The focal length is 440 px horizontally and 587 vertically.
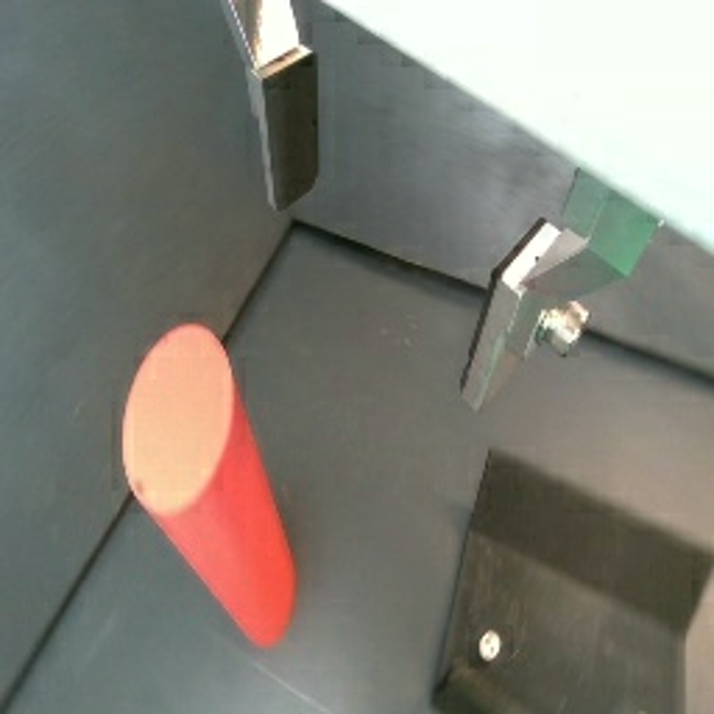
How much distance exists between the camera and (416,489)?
28.6 centimetres

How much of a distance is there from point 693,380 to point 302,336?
29.0 cm

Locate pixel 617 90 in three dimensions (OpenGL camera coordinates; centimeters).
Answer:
(3.8, 2.9, -6.2)

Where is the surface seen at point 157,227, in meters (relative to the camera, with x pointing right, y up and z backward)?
(-0.138, 0.072, -0.314)

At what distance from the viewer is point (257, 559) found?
0.184 meters

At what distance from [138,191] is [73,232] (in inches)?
1.95

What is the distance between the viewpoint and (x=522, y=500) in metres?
0.253

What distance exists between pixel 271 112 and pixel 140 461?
0.321ft

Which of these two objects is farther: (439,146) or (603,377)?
(439,146)

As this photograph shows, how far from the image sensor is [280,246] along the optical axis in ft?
1.295

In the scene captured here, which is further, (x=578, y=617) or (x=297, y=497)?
(x=297, y=497)

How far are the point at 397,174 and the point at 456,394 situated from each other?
0.148 m

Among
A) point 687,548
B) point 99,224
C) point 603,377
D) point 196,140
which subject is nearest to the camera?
point 687,548

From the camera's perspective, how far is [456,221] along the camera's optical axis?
13.89 inches

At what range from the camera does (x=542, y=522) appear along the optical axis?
9.88 inches

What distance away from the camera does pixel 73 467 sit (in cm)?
26.4

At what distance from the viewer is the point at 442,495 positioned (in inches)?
11.16
